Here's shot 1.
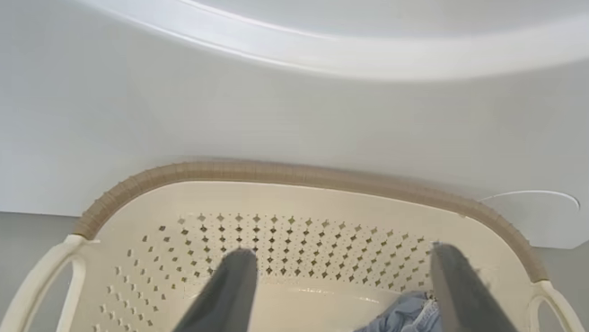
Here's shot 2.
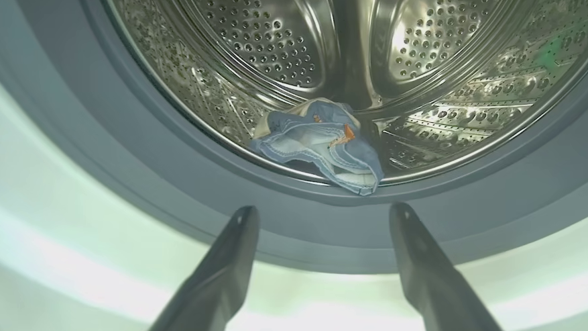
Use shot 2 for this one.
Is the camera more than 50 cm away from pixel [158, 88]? No
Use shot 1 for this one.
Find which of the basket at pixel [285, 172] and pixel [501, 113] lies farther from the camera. The basket at pixel [285, 172]
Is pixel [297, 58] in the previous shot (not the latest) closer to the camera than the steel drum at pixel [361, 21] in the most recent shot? Yes
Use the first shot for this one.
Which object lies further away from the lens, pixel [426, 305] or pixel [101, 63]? Pixel [426, 305]
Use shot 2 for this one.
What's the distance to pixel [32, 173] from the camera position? 16 cm
